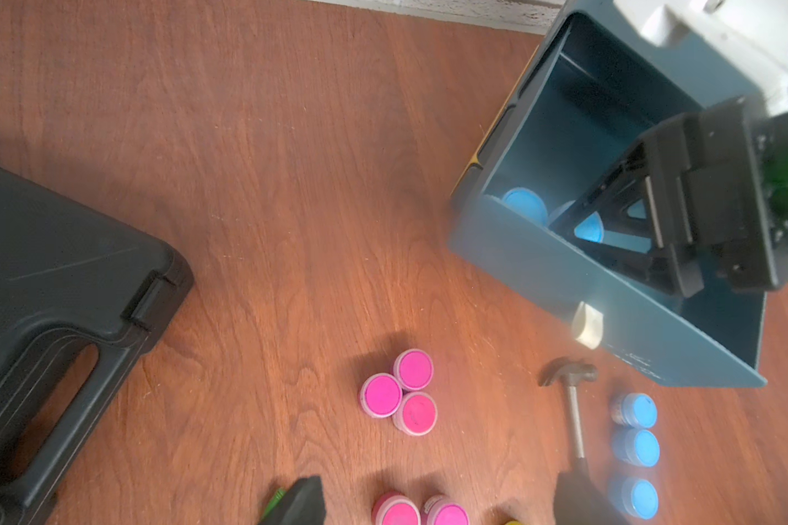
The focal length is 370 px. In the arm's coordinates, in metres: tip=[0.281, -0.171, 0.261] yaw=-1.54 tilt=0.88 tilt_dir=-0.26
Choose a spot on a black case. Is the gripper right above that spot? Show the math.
Black case: pixel (44, 281)
Where the gripper would land: (346, 442)
Error right in the picture ≈ -0.198 m
Error up in the picture ≈ 0.092 m
Picture right, in the arm's axes = (cos(yaw), sin(yaw)) = (cos(-1.54), sin(-1.54)) = (0.031, -1.000)
Picture up, in the arm's axes = (-sin(yaw), cos(yaw)) = (1.000, 0.031)
Move = error right * picture right + error up * picture up = -0.198 * (0.031, -1.000) + 0.092 * (1.000, 0.031) = (0.086, 0.201) m
Target = tip + move = (0.281, -0.171) + (0.086, 0.201) = (0.367, 0.030) m
Distance to move = sqrt(0.086^2 + 0.201^2) = 0.219 m
Lined up (within 0.02 m)? 0.219 >= 0.02, so no
